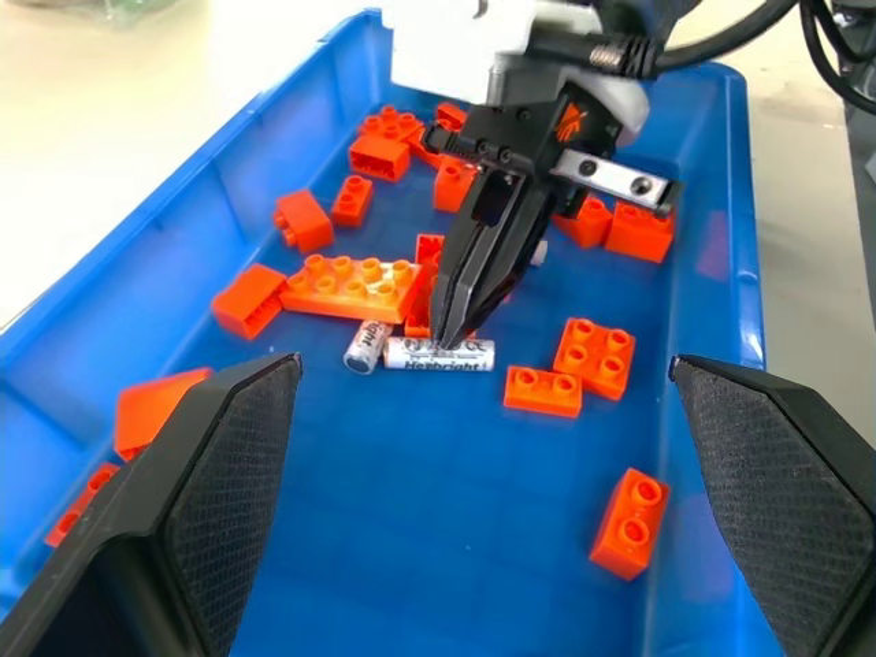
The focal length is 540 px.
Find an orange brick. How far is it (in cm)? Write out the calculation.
Pixel: (624, 544)
Edge pixels: (614, 572), (649, 478)
Size in pixels = sqrt((649 - 614)^2 + (572 - 478)^2) = 100 px
Physical size ≈ 3.3 cm
Depth = focal length * physical size / size in pixels = 540 * 3.3 / 100 = 17.8 cm
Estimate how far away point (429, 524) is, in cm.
19.1
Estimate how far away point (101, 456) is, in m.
0.205
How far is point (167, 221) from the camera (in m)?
0.215
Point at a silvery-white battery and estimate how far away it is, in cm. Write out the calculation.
Pixel: (403, 352)
Edge pixels: (383, 352), (494, 356)
Size in pixels = sqrt((494 - 383)^2 + (356 - 352)^2) = 111 px
Physical size ≈ 4.6 cm
Depth = focal length * physical size / size in pixels = 540 * 4.6 / 111 = 22.4 cm
